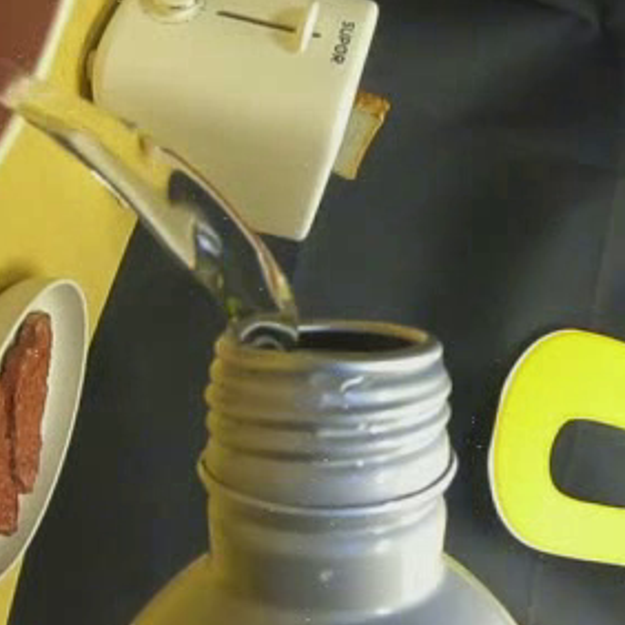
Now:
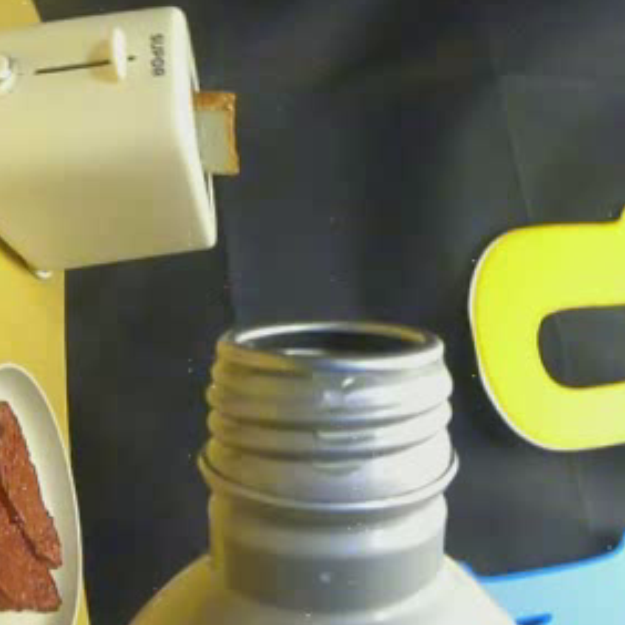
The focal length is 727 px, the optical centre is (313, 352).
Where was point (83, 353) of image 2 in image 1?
[124, 291]
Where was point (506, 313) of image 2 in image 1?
[534, 406]
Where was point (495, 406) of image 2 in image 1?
[491, 489]
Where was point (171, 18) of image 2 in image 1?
[368, 11]
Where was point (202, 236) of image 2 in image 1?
[299, 228]
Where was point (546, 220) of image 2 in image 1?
[606, 331]
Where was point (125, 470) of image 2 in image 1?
[112, 423]
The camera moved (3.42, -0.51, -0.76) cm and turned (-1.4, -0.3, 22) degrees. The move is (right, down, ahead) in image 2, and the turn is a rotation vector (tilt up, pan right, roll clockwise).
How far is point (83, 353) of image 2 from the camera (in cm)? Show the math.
In image 1: (124, 291)
Lens distortion: too large to triangulate
Estimated depth ≈ 69.9 cm
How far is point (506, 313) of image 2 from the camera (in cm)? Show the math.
In image 1: (534, 406)
Lens distortion: too large to triangulate
Estimated depth ≈ 78.3 cm
